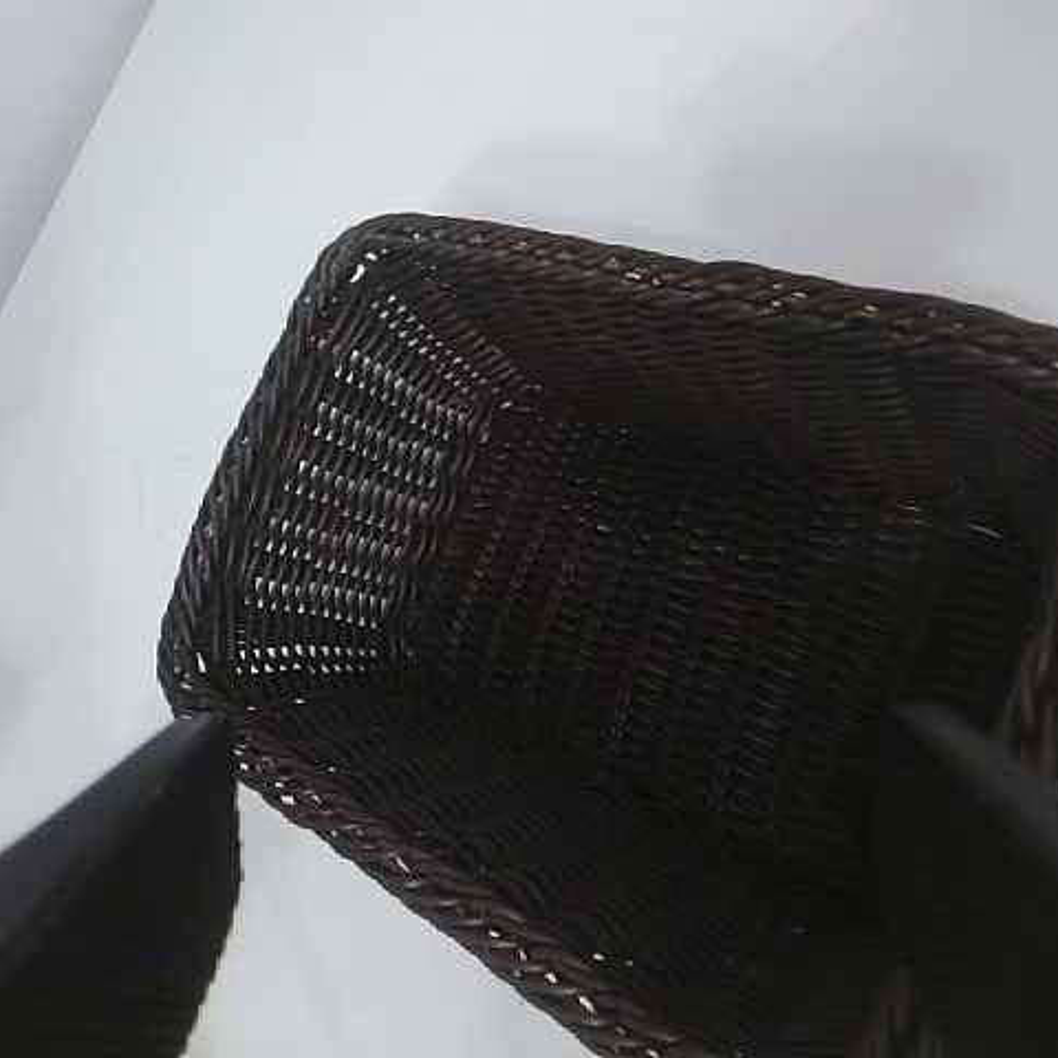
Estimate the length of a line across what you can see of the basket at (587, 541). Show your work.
True span ≈ 19.2 cm
Opposite edges: (529, 998), (754, 267)
Span in pixels = √((754 − 529)² + (998 − 267)²) = 765 px
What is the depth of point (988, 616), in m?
0.344
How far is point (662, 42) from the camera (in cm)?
51.8
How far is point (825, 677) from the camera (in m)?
0.362
